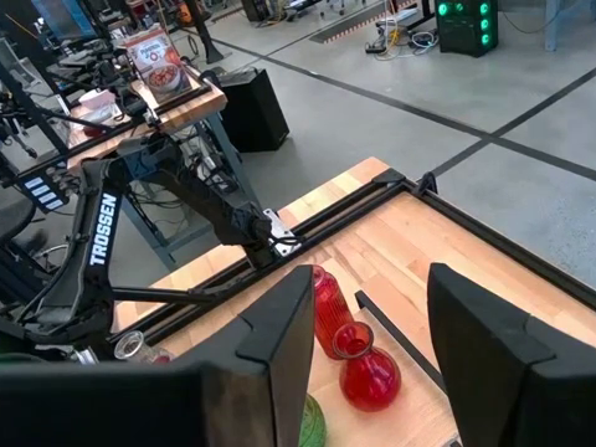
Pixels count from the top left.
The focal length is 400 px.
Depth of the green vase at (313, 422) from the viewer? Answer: 394 mm
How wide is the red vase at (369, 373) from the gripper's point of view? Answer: 60 mm
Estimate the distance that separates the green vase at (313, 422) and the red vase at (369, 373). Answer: 74 mm
